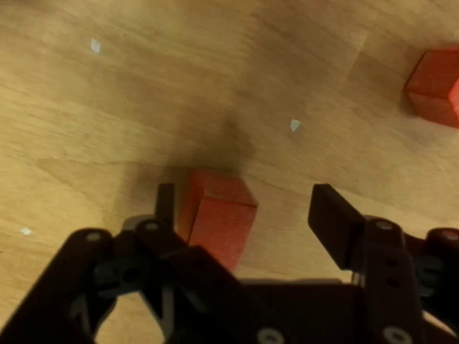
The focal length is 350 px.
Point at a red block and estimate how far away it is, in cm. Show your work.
Location: (448, 85)
Edge pixels: (447, 46), (447, 125)
Apparent span = 125 - 46 = 79 px
Actual span ≈ 3.5 cm
Distance from the camera = focal length × actual span / apparent span = 350 × 3.5 / 79 = 15.5 cm
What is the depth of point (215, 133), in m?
0.179
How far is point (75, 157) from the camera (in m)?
0.179
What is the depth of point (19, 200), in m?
0.185
